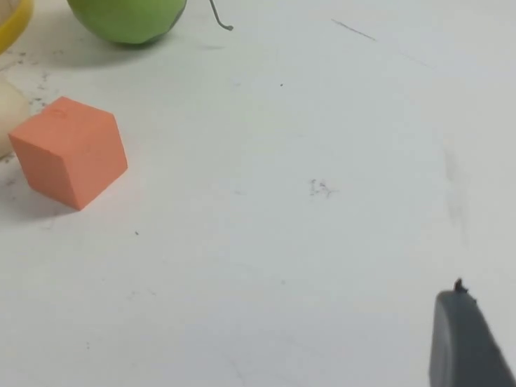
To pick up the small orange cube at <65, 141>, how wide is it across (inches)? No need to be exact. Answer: 2 in
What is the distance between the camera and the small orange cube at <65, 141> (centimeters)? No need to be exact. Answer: 29 cm
